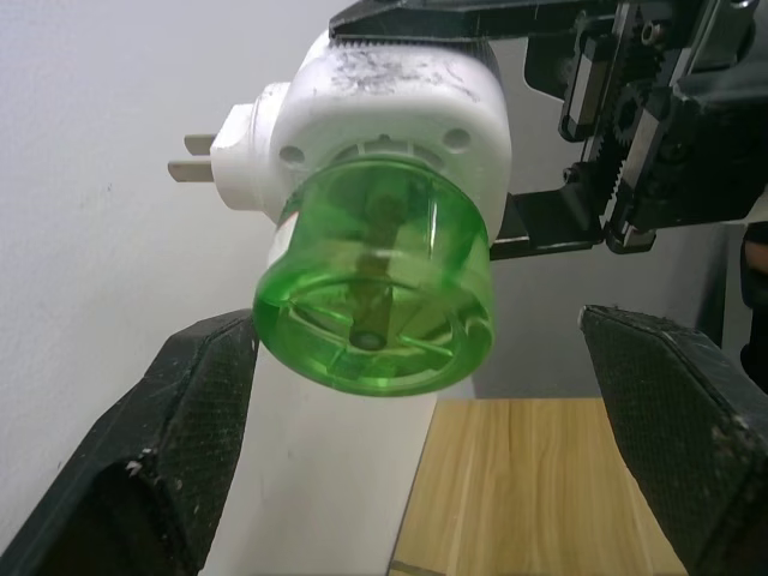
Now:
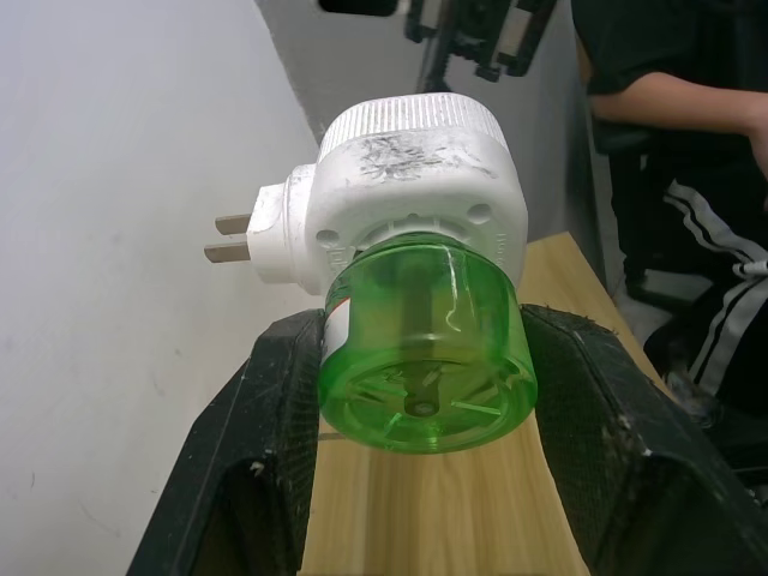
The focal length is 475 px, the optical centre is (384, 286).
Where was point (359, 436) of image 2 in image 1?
on the gripper
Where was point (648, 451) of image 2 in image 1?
on the gripper
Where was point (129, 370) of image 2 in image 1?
hidden
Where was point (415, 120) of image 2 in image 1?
moved
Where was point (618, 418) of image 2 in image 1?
on the gripper
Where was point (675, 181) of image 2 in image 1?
out of view
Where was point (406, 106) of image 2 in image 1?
moved
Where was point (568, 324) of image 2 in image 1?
on the gripper
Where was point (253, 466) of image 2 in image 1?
on the gripper
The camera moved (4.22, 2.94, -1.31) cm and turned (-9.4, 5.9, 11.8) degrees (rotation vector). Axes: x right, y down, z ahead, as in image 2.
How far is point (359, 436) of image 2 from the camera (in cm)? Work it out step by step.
Match in image 1: it moves with the camera, so can't triangulate
Depth ≈ 9.3 cm
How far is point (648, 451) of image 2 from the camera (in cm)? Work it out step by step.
Match in image 1: it moves with the camera, so can't triangulate
Depth ≈ 5.7 cm
